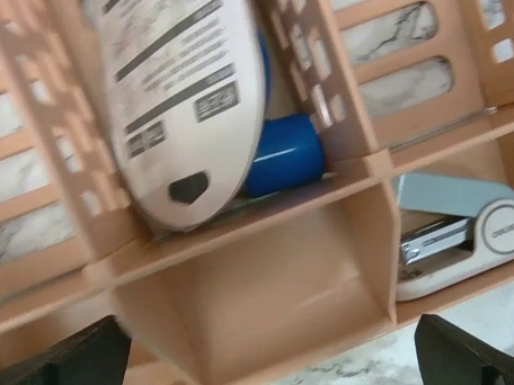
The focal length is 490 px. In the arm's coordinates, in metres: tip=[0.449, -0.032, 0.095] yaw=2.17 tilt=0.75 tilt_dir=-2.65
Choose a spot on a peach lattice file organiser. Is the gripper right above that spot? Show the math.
Peach lattice file organiser: at (244, 297)
Spot straight below the gripper: (266, 296)
Gap right in the image ≈ -0.009 m
Gap up in the image ≈ 0.000 m
Image right, in the arm's axes = (cos(yaw), sin(yaw)) = (cos(2.17), sin(2.17)) = (-0.564, 0.826)
Image up, in the arm's axes = (-sin(yaw), cos(yaw)) = (-0.826, -0.564)
Move = gap right · image right + gap up · image up = -0.009 · (-0.564, 0.826) + 0.000 · (-0.826, -0.564) = (0.005, -0.007) m
Target = tip + move = (0.449, -0.032) + (0.005, -0.007) = (0.454, -0.039) m
Distance to move = √(0.005² + (-0.007)²) = 0.009 m
Lined up (within 0.02 m)? 0.009 < 0.02, so yes
